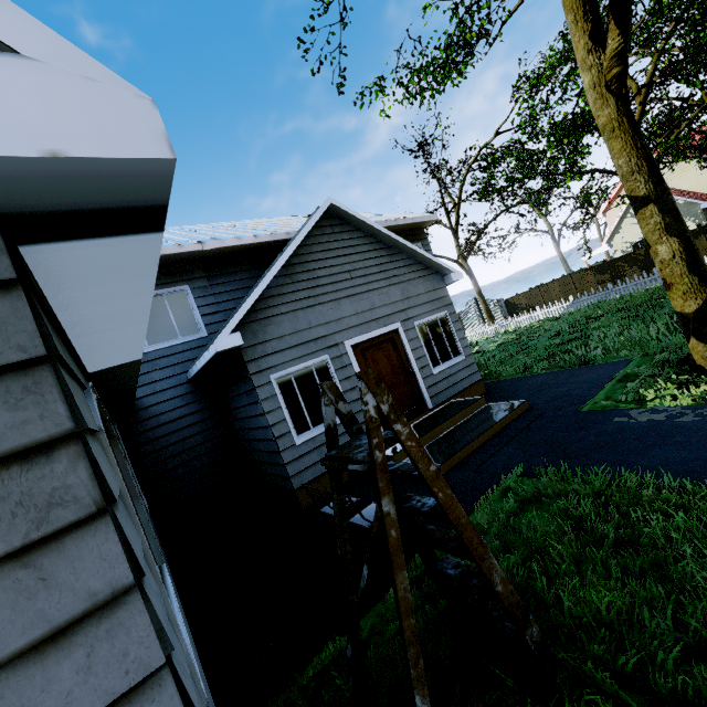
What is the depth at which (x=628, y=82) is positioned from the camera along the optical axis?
44.9 feet

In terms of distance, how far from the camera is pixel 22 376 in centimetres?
104

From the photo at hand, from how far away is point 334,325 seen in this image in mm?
7621

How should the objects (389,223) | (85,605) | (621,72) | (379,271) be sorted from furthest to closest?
1. (389,223)
2. (379,271)
3. (621,72)
4. (85,605)

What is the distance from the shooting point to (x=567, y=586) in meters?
2.72

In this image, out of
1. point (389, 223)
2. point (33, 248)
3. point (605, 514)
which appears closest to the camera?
point (33, 248)

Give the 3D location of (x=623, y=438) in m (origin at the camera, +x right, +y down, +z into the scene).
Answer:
(3.66, 1.14, 4.79)

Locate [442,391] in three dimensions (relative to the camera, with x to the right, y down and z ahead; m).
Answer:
(2.25, 0.96, 8.93)

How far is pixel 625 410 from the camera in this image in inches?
219

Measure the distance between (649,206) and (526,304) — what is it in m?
31.5

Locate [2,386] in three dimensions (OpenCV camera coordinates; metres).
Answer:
(-1.01, 0.09, 1.02)

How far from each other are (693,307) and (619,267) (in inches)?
1100

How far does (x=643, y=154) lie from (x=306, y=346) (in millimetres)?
6443

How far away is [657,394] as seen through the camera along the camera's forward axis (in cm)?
560

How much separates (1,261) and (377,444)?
5.71ft

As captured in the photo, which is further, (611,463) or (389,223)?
(389,223)

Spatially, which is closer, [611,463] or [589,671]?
[589,671]

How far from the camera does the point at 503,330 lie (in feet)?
79.9

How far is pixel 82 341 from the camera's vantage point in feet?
8.39

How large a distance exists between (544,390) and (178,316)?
29.5 ft

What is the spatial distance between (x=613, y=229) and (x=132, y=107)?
125 ft

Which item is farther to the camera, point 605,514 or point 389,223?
point 389,223

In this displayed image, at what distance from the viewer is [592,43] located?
216 inches
